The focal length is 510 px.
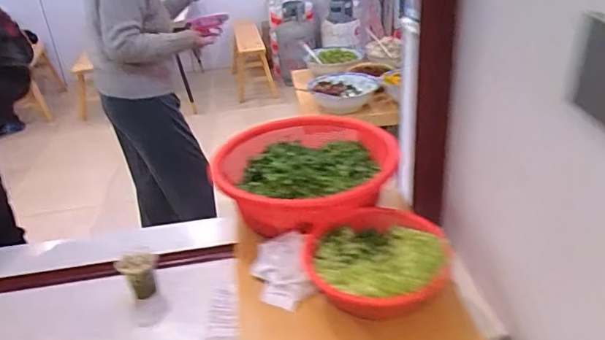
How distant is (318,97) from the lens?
1655 mm

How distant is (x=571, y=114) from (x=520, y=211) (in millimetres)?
161

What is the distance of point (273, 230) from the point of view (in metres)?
0.811

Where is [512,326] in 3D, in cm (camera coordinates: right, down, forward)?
(30.6, 22.8, 74.2)

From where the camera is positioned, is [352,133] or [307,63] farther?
[307,63]

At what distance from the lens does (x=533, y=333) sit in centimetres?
72.8

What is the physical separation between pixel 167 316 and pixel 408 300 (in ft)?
1.154

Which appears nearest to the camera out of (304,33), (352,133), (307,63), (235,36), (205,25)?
(352,133)

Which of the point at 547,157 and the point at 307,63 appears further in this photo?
the point at 307,63

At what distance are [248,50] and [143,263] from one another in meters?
2.053

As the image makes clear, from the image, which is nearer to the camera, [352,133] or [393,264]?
[393,264]

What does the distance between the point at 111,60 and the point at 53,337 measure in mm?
854

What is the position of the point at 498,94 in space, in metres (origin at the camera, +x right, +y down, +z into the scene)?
(0.301, -0.116, 0.781)

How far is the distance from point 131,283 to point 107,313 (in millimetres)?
58

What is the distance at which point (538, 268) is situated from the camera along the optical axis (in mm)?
748

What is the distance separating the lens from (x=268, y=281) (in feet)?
2.456

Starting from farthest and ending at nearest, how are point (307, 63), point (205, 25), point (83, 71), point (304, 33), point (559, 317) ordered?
point (304, 33), point (83, 71), point (307, 63), point (205, 25), point (559, 317)

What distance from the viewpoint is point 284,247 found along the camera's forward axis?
2.542 feet

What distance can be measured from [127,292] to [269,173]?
30.6 cm

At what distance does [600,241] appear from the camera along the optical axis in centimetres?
68.0

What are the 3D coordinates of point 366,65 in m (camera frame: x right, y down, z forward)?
(0.223, -0.366, 1.777)

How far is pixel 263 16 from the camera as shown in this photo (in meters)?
2.796

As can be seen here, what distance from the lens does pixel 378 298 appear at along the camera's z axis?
643 millimetres
